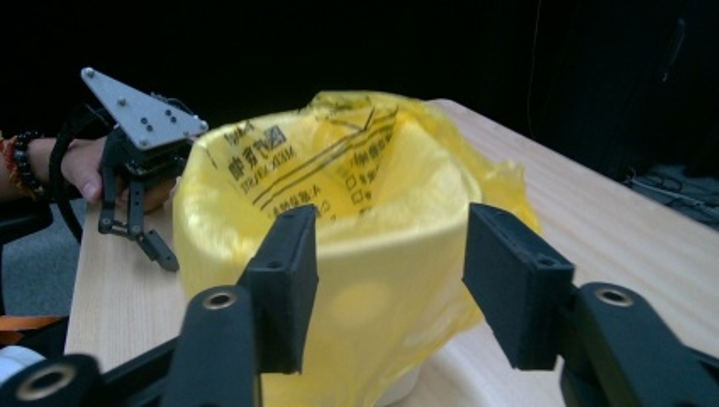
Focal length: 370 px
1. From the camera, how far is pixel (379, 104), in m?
0.214 metres
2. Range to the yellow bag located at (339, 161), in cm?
21.7 centimetres
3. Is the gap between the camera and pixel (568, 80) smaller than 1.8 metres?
yes
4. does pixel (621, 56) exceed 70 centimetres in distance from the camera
yes
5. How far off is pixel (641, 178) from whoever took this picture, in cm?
169.7 centimetres
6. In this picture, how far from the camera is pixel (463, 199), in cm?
16.3 centimetres
